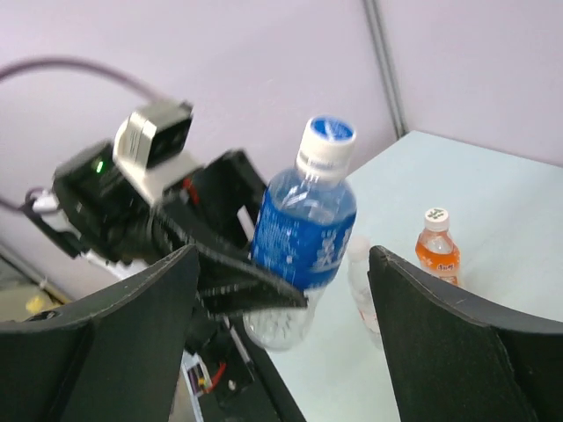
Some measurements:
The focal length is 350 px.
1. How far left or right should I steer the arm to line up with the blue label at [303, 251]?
Approximately 1.2 cm right.
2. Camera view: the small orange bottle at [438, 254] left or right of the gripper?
Right, I think.
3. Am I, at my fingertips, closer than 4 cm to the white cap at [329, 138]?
No
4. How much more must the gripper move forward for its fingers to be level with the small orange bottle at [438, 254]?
15.6 cm more.
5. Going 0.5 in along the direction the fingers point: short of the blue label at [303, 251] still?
Yes
